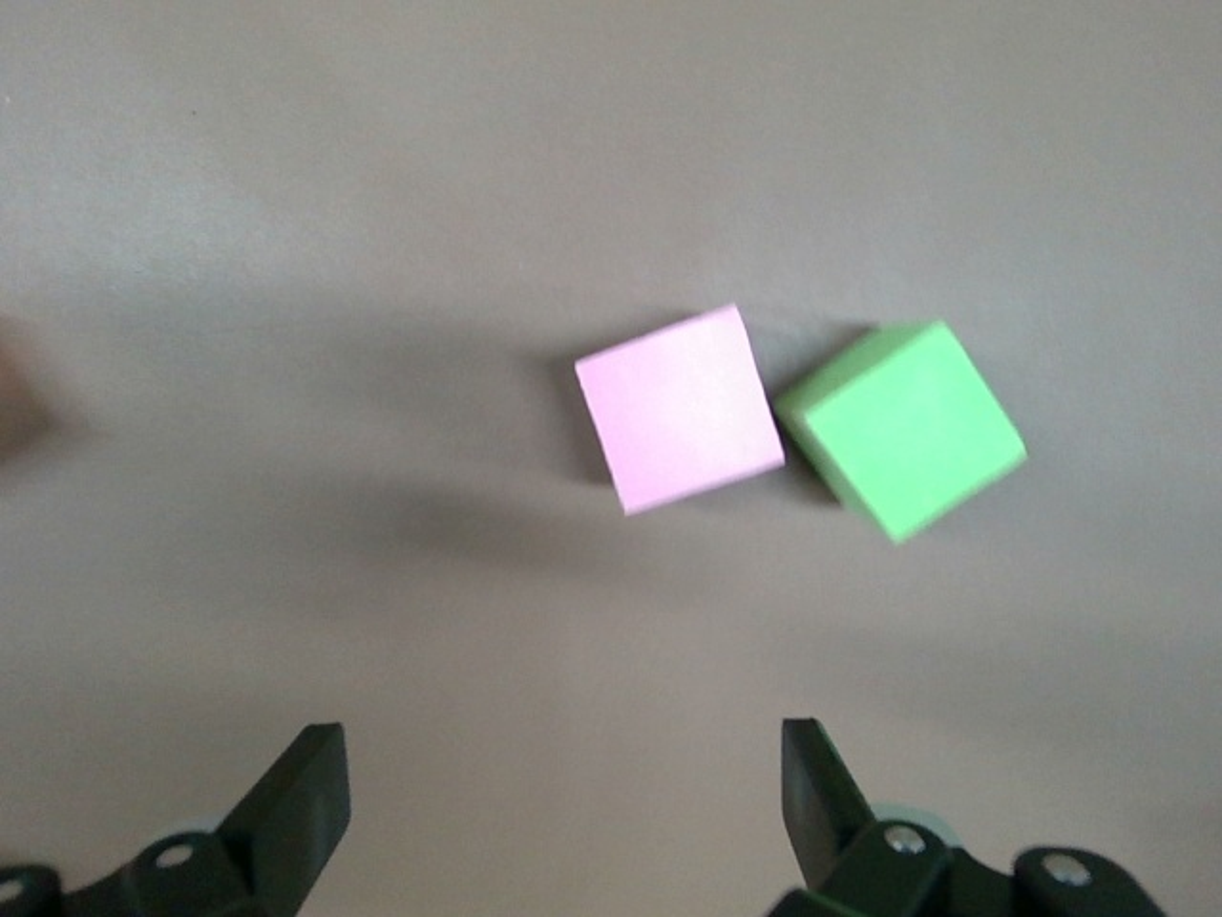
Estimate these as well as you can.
> If the green block at x=898, y=421 and the pale pink block at x=676, y=402 got mixed up and traded places, where would the pale pink block at x=676, y=402 sit relative to the green block at x=898, y=421 afterward, left or right?
right
> Suppose this picture is shown in an ordinary, unmirrored preview. Does the green block at x=898, y=421 appear on the right or left side of the pale pink block at x=676, y=402?
right
